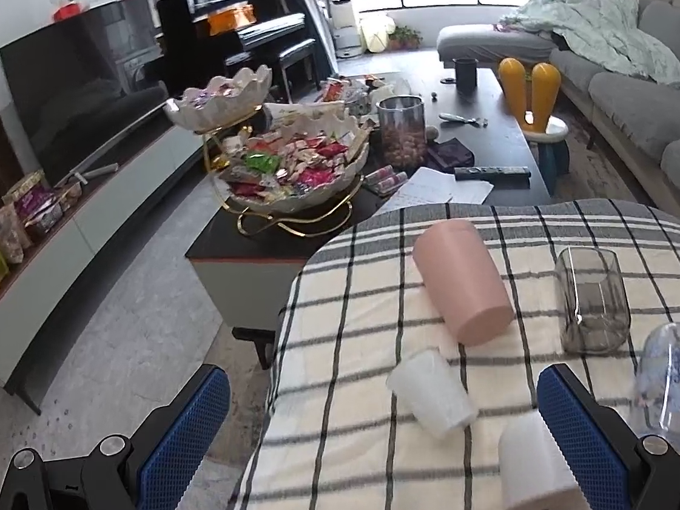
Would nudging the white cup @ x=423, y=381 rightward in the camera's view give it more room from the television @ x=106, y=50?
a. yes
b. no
a.

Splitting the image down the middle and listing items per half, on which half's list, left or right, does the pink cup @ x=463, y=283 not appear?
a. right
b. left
b.

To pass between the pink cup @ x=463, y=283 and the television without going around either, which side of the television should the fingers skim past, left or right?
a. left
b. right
b.

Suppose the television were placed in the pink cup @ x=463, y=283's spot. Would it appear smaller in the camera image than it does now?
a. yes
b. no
b.

